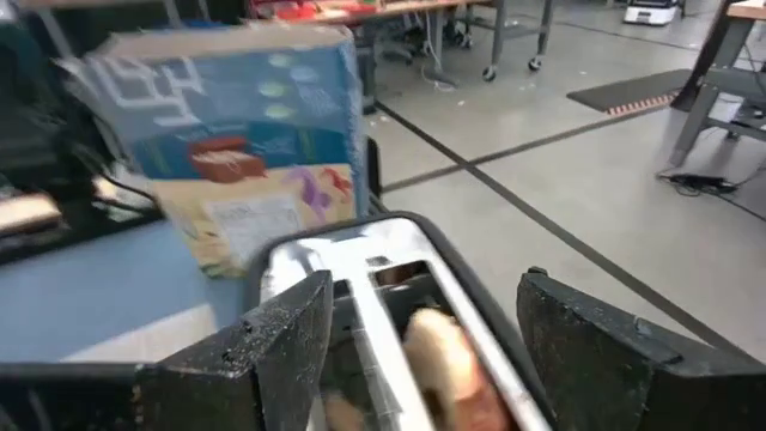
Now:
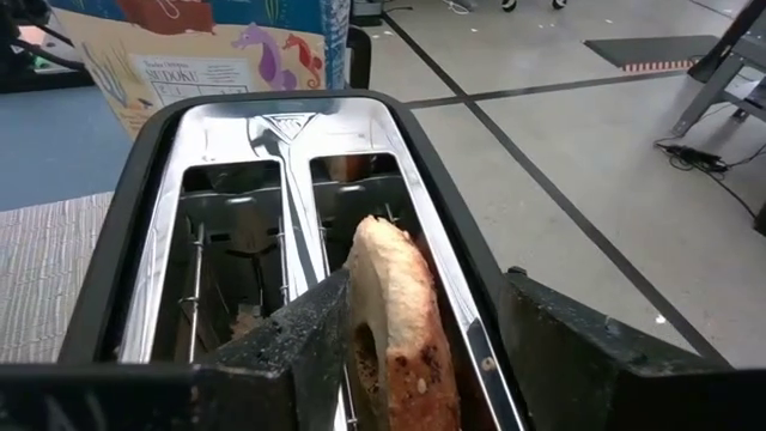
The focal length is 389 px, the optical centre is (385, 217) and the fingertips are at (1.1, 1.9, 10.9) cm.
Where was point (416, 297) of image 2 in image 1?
[465, 360]
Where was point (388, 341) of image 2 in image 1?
[450, 394]
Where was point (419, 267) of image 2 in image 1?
[463, 340]
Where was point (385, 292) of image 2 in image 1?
[442, 362]
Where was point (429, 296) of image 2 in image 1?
[474, 358]
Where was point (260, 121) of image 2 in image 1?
[324, 249]
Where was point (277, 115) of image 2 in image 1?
[336, 243]
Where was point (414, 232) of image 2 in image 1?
[454, 315]
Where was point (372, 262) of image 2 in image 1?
[427, 342]
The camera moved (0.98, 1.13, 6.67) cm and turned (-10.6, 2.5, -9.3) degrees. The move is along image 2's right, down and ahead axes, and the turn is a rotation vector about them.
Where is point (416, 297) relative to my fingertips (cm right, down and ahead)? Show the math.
Same point in image 1: (465, 360)
Lens distortion: small, but the parallax is too slight for a reliable depth
Depth by eye ≈ 9.9 cm
Right of the camera = (x - centre x) * depth / focal length = (416 - 385) * 9.9 / 389 = 0.8 cm
Down from the camera = (y - centre y) * depth / focal length = (297 - 217) * 9.9 / 389 = 2.0 cm
Offset = (right, down, depth) - fingertips = (0.8, 2.0, 9.9) - (1.1, 1.9, 10.9) = (-0.3, 0.1, -1.0) cm
Between the fingers? yes
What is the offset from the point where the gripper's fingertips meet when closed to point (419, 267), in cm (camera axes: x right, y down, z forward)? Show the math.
Same point in image 1: (463, 340)
Lens distortion: small
With the camera's turn undone = (463, 340) rotated by (10.6, -2.5, 9.3) degrees = (428, 273)
Parallax in x = 428 - 419 = 9 px, too small to triangulate
Depth by eye ≈ 10.7 cm
Right of the camera = (x - centre x) * depth / focal length = (419 - 385) * 10.7 / 389 = 0.9 cm
Down from the camera = (y - centre y) * depth / focal length = (267 - 217) * 10.7 / 389 = 1.4 cm
Offset = (right, down, depth) - fingertips = (0.9, 1.4, 10.7) - (1.1, 1.9, 10.9) = (-0.2, -0.5, -0.2) cm
Between the fingers? yes
